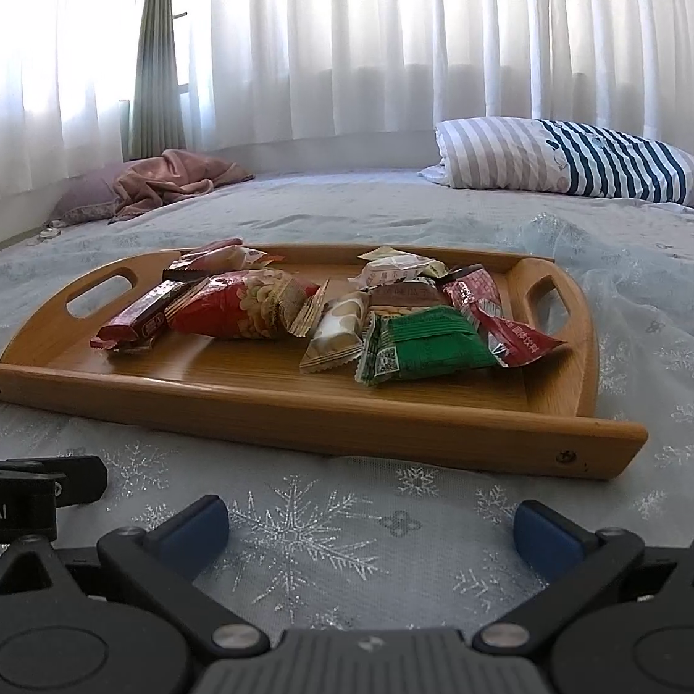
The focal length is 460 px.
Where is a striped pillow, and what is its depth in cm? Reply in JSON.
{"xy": [486, 152], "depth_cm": 101.7}
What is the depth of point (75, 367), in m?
0.254
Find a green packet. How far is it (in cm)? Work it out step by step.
Location: (434, 341)
Endpoints: (363, 351), (478, 334)
Size in pixels = √((478 − 363)² + (351 − 334)²) = 116 px
Actual size ≈ 5.7 cm
Distance = focal length × actual size / size in pixels = 460 × 5.7 / 116 = 22.6 cm
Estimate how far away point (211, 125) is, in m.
1.502
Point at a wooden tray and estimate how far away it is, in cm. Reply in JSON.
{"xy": [520, 419], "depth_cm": 16.0}
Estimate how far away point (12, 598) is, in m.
0.052
